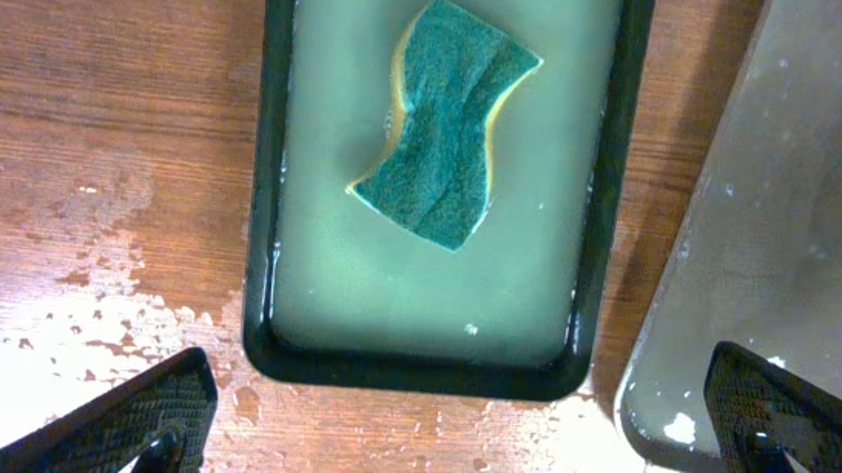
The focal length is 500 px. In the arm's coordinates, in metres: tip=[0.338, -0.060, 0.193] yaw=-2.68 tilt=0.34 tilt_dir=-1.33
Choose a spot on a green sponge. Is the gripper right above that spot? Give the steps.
Green sponge: pixel (460, 65)
Going straight down, the gripper lands at: (436, 220)
Error right in the picture ~ 0.012 m
Error up in the picture ~ 0.081 m
Picture right, in the arm's axes = (cos(yaw), sin(yaw)) = (cos(-2.68), sin(-2.68)) = (-0.895, -0.445)
Picture up, in the arm's axes = (-sin(yaw), cos(yaw)) = (0.445, -0.895)
Move = error right * picture right + error up * picture up = 0.012 * (-0.895, -0.445) + 0.081 * (0.445, -0.895) = (0.025, -0.078) m
New position = tip + move = (0.338, -0.060) + (0.025, -0.078) = (0.363, -0.138) m
Length of the move = sqrt(0.025**2 + (-0.078)**2) = 0.082 m
Lined up (within 0.02 m)? 0.082 >= 0.02, so no
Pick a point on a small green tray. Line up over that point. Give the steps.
Small green tray: pixel (293, 365)
Going straight down, the gripper lands at: (436, 220)
Error right in the picture ~ -0.082 m
Error up in the picture ~ -0.089 m
Picture right, in the arm's axes = (cos(yaw), sin(yaw)) = (cos(-2.68), sin(-2.68)) = (-0.895, -0.445)
Picture up, in the arm's axes = (-sin(yaw), cos(yaw)) = (0.445, -0.895)
Move = error right * picture right + error up * picture up = -0.082 * (-0.895, -0.445) + (-0.089) * (0.445, -0.895) = (0.034, 0.116) m
New position = tip + move = (0.338, -0.060) + (0.034, 0.116) = (0.372, 0.056) m
Length of the move = sqrt(0.034**2 + 0.116**2) = 0.121 m
Lined up already (within 0.02 m)? 0.121 >= 0.02, so no
